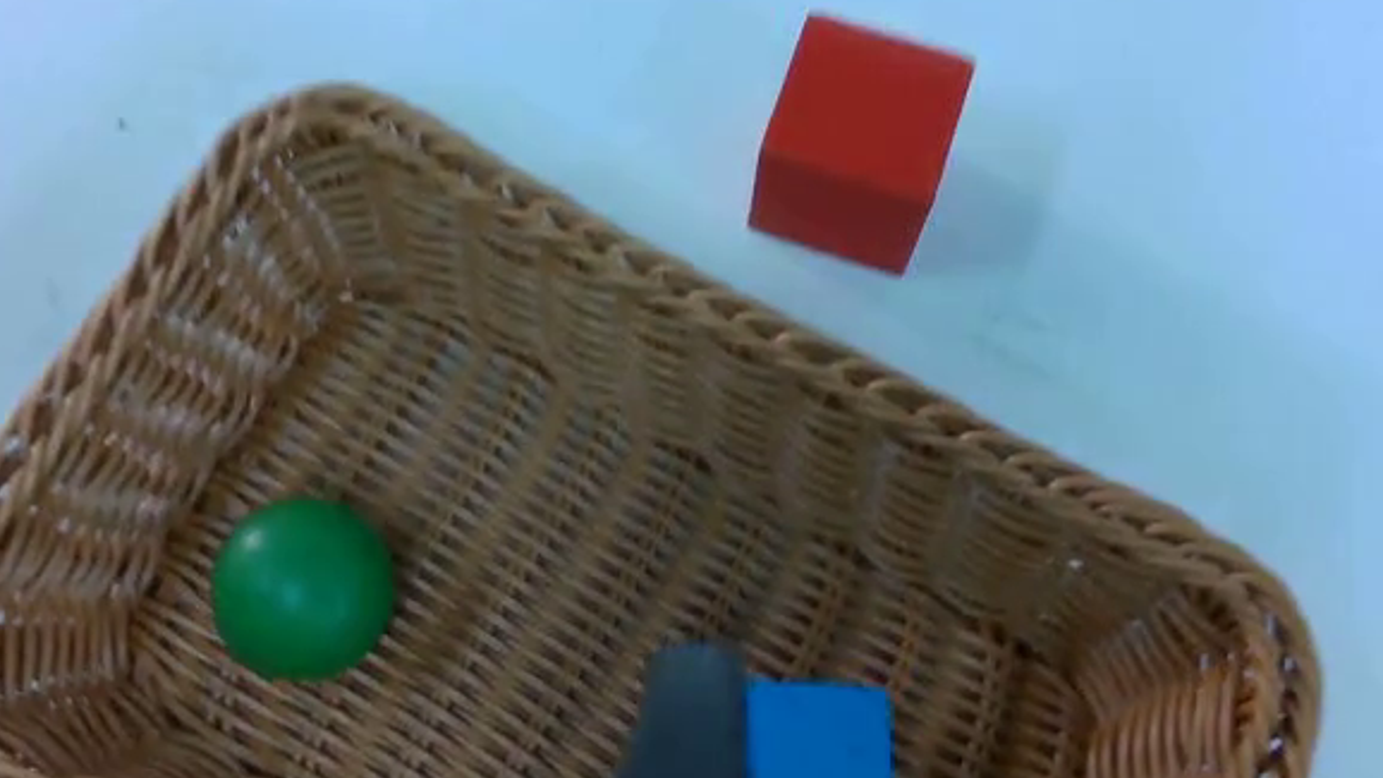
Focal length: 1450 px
Could you estimate how far the basket at (608, 463) is from the camera (inches)? Round it. Answer in JSON.
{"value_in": 16}
check: width of the red cube at (869, 104) < 2.4in? Answer in JSON.
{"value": true}
narrower than 3in, the green ball at (300, 570)? Answer in JSON.
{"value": true}
Estimate how far from the lens the green ball at (300, 570) is. (in inches) Round it. Answer in JSON.
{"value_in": 14}
distance the red cube at (869, 104) and the basket at (608, 463)
(in inches) Round it. Answer in JSON.
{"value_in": 5}
Estimate how far from the lens the red cube at (869, 104) is. (in inches) Round it. Answer in JSON.
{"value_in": 16}
